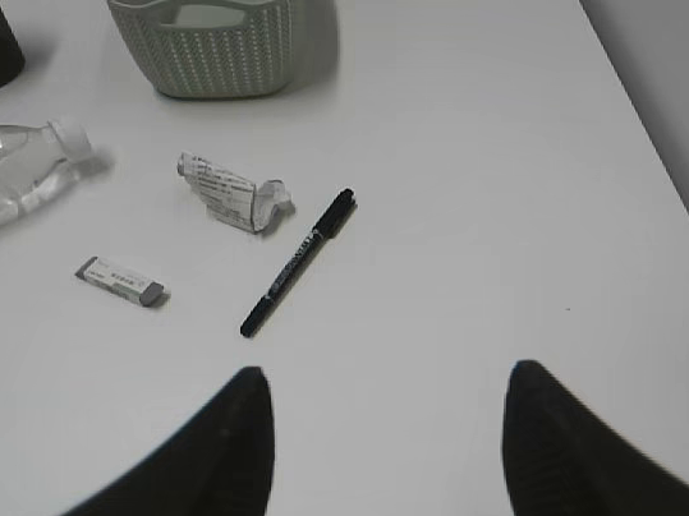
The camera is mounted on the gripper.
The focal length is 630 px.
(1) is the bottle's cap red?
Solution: no, the cap on the bottle is white.
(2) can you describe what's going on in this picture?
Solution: a white table has a few everyday things spread over its left side, including a clear bottle, a crumpled piece of printed paper, a black marker and a small light-coloured bar with dark ends. a grey-green basket sits at the back, and the two dark gripper fingers show at the bottom. the right side of the table is mostly empty.
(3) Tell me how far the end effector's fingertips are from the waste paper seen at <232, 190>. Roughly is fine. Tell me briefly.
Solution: Roughly 333 millimetres.
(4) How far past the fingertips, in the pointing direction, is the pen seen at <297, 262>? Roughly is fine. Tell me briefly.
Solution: That'd be 288 millimetres.
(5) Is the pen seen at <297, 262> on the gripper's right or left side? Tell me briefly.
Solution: Easy: left.
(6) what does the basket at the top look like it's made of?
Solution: it looks like it's made of plastic.
